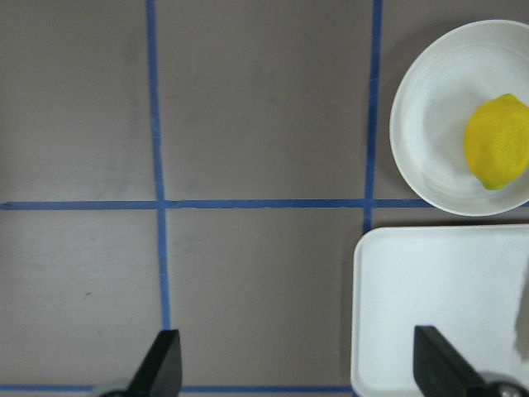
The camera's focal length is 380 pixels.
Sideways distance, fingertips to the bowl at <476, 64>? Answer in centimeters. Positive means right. 21.2
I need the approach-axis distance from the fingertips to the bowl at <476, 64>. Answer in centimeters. 27.1
